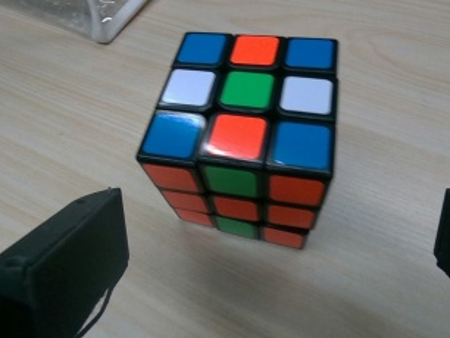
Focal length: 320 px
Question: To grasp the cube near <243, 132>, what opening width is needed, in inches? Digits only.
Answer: 2.2

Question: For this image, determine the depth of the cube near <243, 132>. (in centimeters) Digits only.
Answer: 9.2

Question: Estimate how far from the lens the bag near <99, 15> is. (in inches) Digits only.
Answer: 8.5

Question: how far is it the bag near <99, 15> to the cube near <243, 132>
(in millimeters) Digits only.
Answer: 188

